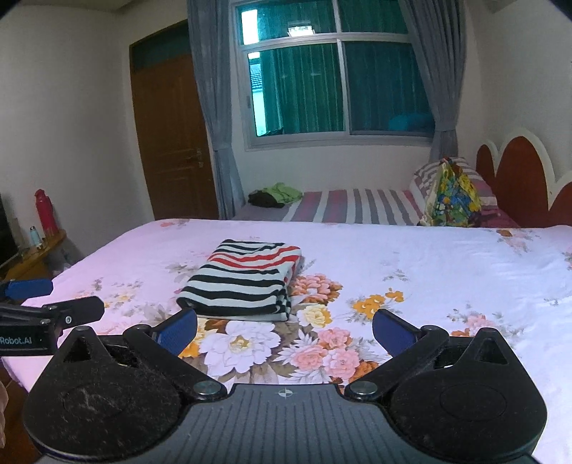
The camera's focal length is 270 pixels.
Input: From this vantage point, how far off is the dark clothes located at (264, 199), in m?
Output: Roughly 1.92m.
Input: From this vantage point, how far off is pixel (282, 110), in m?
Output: Roughly 2.07m.
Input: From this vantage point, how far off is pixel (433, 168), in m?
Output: Roughly 1.65m.
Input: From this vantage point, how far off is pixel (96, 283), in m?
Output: Roughly 0.55m.
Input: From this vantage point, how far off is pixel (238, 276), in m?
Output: Roughly 0.43m.
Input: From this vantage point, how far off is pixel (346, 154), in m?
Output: Roughly 2.08m.
